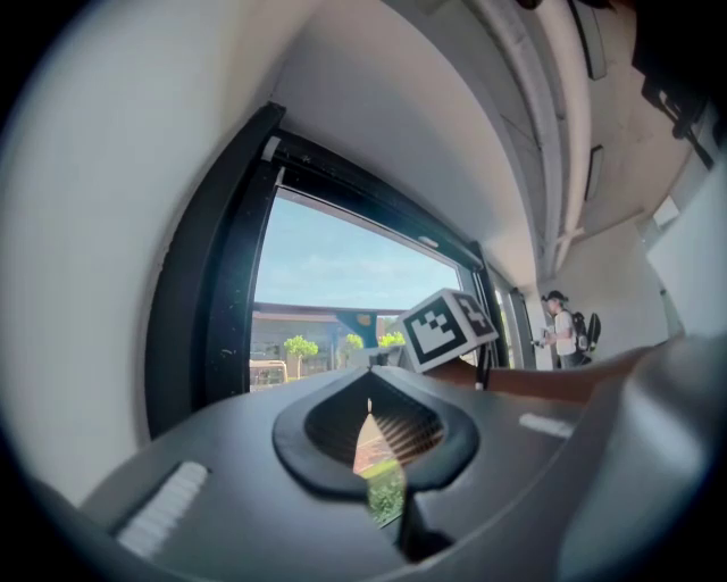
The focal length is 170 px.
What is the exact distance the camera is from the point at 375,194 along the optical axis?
27.9 centimetres

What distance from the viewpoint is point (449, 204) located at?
48.0cm

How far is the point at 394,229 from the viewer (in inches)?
13.04

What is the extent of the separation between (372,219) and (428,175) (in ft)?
0.814

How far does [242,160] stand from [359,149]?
271 mm

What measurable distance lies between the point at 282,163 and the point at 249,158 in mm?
54

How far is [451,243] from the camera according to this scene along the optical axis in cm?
45.5

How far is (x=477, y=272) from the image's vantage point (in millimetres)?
629

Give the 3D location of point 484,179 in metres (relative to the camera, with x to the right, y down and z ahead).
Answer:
(0.336, -0.308, 0.374)

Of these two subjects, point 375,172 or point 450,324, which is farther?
point 375,172

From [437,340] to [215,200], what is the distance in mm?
235

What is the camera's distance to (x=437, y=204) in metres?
0.482

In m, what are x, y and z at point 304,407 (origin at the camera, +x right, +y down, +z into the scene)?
(-0.024, 0.049, 0.060)

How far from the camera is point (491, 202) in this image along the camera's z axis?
45.6 centimetres

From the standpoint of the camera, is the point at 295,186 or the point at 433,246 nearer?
the point at 295,186

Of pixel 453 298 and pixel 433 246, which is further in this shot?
pixel 433 246

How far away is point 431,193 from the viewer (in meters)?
0.444
